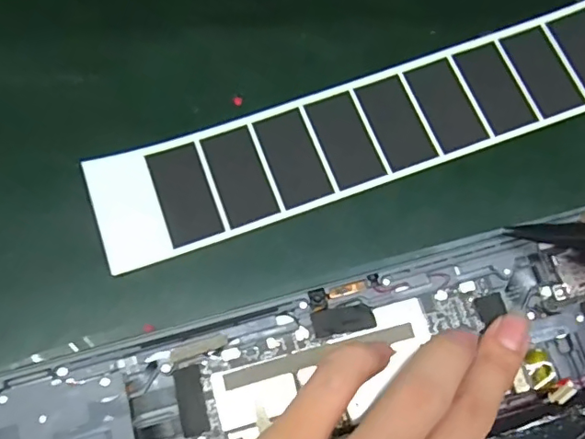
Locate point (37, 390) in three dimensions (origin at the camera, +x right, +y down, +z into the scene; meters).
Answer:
(-0.094, 0.063, 0.202)

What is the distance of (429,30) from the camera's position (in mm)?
279

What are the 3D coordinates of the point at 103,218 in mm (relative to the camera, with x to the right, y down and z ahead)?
(-86, 0, 251)

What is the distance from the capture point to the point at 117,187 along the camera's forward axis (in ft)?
0.840

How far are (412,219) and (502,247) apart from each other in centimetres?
4.6

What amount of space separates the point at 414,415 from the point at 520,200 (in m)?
0.134

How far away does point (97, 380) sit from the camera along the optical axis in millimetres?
203

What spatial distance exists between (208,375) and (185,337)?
0.017 m

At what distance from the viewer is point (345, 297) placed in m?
0.210

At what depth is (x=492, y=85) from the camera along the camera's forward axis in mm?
272

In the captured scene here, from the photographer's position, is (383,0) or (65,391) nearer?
(65,391)

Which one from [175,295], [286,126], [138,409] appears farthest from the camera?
[286,126]

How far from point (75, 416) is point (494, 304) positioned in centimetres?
16.4

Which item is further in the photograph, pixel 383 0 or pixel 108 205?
pixel 383 0

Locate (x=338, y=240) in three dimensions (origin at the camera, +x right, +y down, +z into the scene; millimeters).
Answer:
(21, 10, 247)

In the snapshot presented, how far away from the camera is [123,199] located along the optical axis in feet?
0.834

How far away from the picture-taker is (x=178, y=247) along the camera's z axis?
0.815 feet

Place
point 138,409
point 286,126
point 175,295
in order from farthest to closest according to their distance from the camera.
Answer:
point 286,126 → point 175,295 → point 138,409

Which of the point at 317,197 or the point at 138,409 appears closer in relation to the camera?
the point at 138,409

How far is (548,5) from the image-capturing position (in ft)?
0.923

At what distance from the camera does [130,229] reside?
25.0cm

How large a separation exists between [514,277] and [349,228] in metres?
0.075
